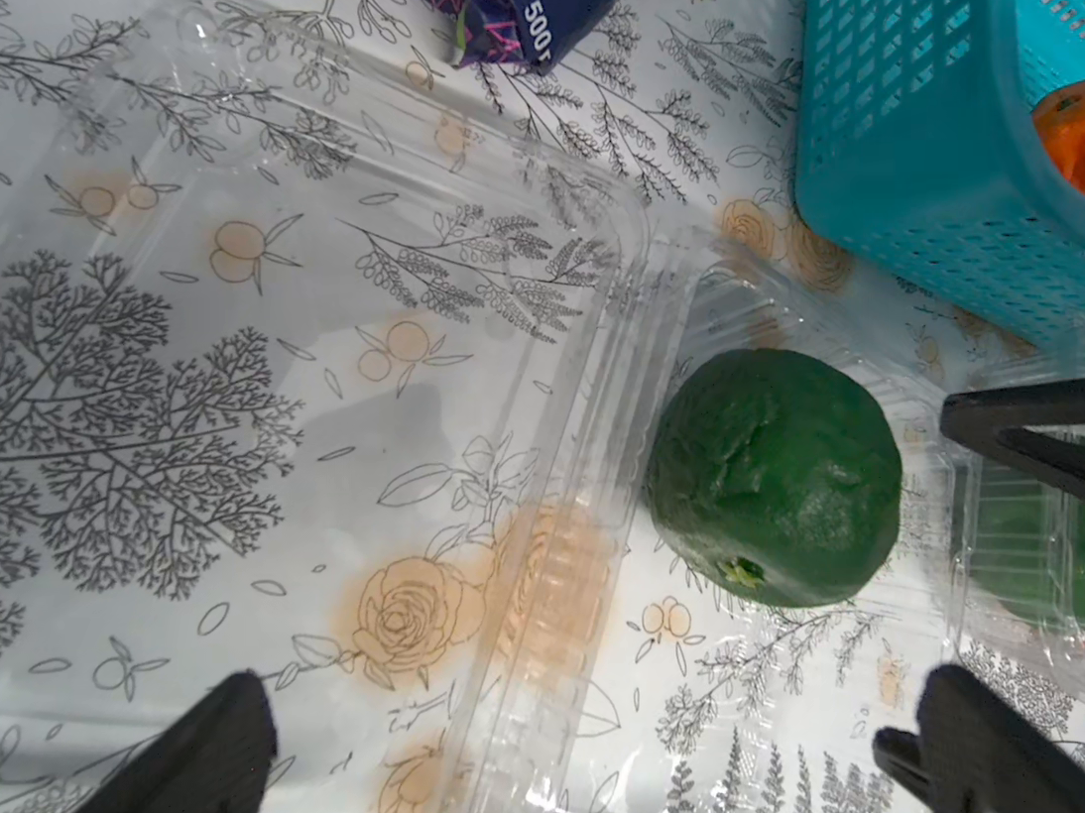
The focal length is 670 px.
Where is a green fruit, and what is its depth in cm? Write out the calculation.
Location: (772, 460)
Edge pixels: (649, 472), (900, 483)
Size in pixels = sqrt((900 - 649)^2 + (483 - 472)^2) = 251 px
Actual size ≈ 6.7 cm
Distance from the camera = focal length * actual size / size in pixels = 670 * 6.7 / 251 = 17.9 cm
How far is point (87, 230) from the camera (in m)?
0.15
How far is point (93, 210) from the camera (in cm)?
15.4
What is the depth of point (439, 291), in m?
0.19
